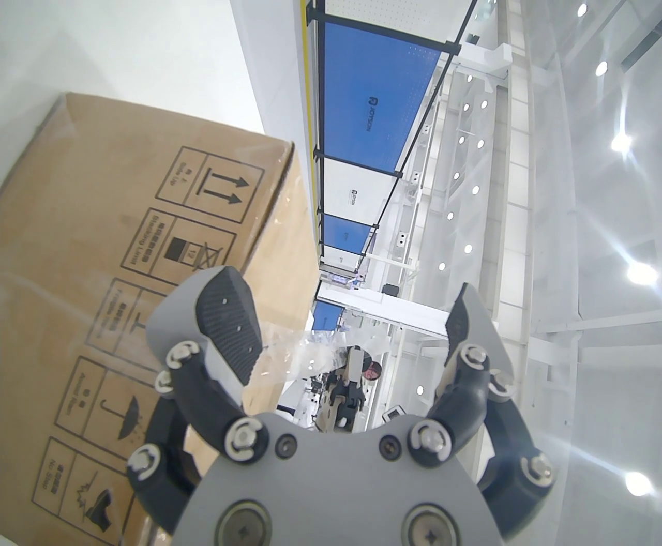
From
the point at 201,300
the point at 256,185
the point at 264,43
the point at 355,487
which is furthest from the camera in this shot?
the point at 264,43

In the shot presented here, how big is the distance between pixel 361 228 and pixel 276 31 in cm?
294.4

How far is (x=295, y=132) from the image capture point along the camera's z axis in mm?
2269

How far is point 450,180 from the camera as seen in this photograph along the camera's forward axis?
6.538 meters

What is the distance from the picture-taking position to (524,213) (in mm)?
4701

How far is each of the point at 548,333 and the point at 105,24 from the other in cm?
556.5

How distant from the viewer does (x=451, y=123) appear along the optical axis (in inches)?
261.72

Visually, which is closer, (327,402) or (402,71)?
(327,402)

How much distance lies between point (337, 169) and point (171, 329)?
3.404 meters

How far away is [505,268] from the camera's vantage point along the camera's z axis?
178.22 inches

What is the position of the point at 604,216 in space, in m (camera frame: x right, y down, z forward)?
(4.060, -0.862, 3.436)

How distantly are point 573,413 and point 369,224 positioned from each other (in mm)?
4250

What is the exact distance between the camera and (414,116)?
2.295 meters

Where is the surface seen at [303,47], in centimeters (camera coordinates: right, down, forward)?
(-26.7, -177.3, 185.7)

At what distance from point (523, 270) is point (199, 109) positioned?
5.601 metres

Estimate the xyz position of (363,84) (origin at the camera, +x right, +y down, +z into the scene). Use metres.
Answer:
(0.232, -1.669, 2.127)

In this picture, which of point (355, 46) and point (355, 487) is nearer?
point (355, 487)

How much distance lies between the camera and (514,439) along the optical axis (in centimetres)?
6.7

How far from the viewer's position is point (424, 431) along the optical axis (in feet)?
0.197

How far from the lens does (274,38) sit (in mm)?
1452

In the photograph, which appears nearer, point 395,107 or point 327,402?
point 327,402

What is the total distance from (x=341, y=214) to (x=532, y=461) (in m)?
4.139

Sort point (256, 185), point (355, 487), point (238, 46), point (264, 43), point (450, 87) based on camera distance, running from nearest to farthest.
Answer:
point (355, 487) < point (256, 185) < point (238, 46) < point (264, 43) < point (450, 87)
